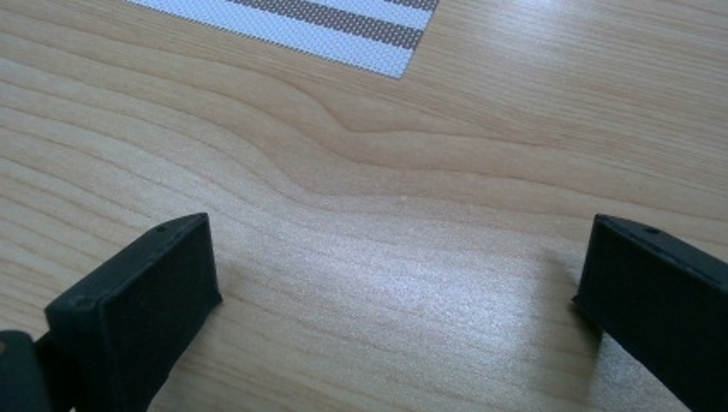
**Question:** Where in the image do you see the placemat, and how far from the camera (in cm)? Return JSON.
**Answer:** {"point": [344, 30], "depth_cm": 13.9}

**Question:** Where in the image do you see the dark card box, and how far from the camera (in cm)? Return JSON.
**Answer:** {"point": null, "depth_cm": null}

